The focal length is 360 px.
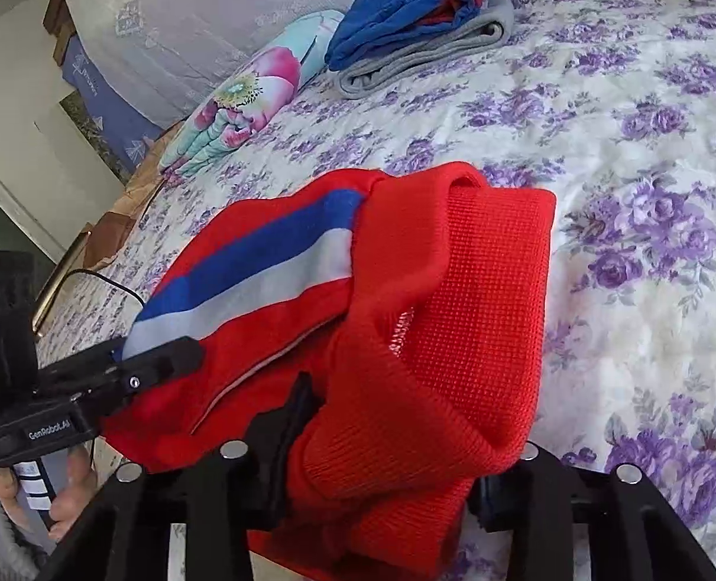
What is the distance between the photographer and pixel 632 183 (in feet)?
0.403

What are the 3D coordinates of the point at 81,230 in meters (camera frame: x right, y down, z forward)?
(-1.418, -0.302, 1.451)

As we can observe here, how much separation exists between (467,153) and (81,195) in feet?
6.572

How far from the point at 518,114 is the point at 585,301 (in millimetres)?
159

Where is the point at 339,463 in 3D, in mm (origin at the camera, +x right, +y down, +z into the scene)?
(-4, 38, 74)

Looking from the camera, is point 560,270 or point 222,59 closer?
point 560,270

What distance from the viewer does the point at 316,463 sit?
0.249ft

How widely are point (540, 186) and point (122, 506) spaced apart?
0.197 m

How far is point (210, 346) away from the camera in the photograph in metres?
0.166

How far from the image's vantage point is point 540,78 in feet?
0.728

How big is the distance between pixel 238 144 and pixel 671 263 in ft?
2.095

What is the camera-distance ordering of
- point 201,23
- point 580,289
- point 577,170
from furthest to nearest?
point 201,23, point 577,170, point 580,289

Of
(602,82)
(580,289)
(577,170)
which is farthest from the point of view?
(602,82)

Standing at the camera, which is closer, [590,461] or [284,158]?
[590,461]

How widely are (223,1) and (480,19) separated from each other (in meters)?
0.799

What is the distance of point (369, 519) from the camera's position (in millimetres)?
74

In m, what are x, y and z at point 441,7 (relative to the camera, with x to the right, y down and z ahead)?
(0.089, -0.321, 0.312)

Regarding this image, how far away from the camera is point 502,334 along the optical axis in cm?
7.9

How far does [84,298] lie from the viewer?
73.3 centimetres

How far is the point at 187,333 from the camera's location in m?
0.181

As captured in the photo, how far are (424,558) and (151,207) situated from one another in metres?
0.933

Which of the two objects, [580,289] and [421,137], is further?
[421,137]

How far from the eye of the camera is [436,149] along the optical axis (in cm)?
22.5
